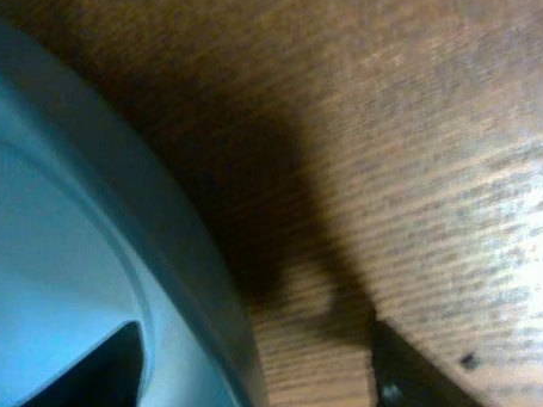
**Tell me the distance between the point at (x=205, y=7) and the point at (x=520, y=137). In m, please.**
Close to 0.067 meters.

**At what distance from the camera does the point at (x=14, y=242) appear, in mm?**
I'd say 98 millimeters.

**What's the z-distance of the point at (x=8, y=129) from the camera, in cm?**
Maybe 8.2 centimeters.

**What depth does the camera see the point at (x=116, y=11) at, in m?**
It's 0.079 meters away.

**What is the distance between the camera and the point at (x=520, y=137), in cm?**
I'd estimate 7.8 centimeters.

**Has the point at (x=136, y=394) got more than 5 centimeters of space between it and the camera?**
yes

